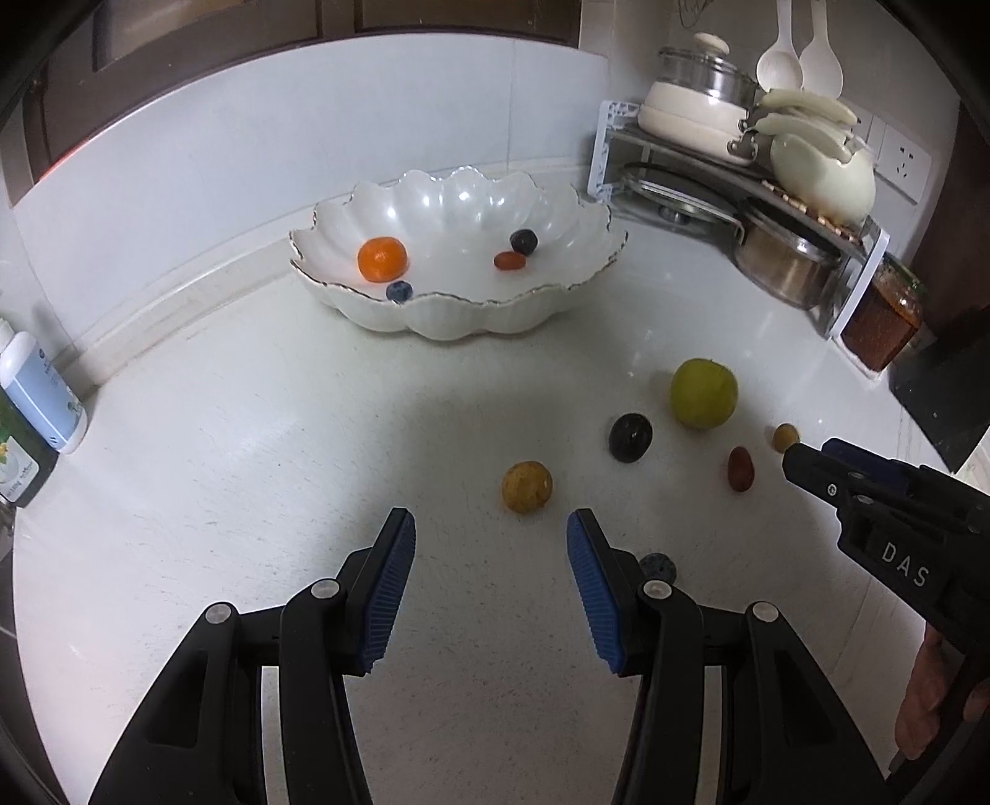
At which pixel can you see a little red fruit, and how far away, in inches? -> [509, 261], 13 in
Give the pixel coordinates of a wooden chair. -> I can't spot any wooden chair.
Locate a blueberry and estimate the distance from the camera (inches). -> [658, 565], 7 in
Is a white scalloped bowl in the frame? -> yes
